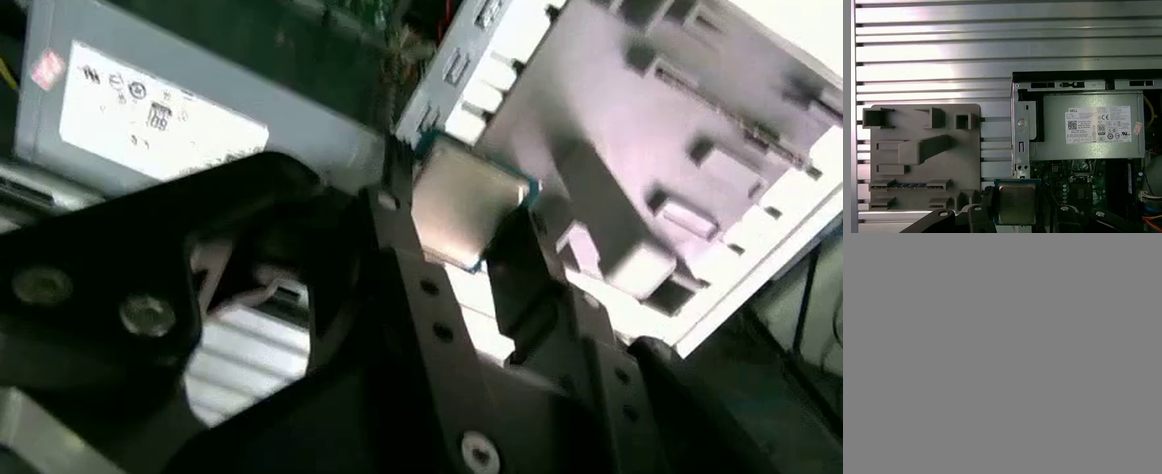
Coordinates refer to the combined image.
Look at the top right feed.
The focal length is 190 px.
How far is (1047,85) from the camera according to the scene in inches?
8.59

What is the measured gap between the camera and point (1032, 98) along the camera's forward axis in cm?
21.9

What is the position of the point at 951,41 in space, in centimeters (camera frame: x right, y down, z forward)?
(-11.1, -15.8, 38.8)

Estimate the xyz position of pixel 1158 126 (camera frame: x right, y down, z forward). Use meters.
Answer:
(0.290, 0.015, 0.361)

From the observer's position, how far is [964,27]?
388mm

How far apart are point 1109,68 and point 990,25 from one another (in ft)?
0.839

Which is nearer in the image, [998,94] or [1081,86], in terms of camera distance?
[1081,86]

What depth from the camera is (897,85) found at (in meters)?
0.389

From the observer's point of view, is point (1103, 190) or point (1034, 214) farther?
point (1103, 190)

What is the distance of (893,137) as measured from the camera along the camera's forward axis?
38.0 centimetres

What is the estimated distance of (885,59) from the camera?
389 mm

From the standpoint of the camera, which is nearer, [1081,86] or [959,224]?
[959,224]

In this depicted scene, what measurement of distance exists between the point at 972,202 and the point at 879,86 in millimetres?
297

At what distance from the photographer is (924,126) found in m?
0.344

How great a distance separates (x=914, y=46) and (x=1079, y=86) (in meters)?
0.339

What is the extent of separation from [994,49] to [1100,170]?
1.031 ft

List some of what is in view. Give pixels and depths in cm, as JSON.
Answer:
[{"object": "cpu", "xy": [1017, 202], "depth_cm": 15.0}]

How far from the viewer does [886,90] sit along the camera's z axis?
0.389 m
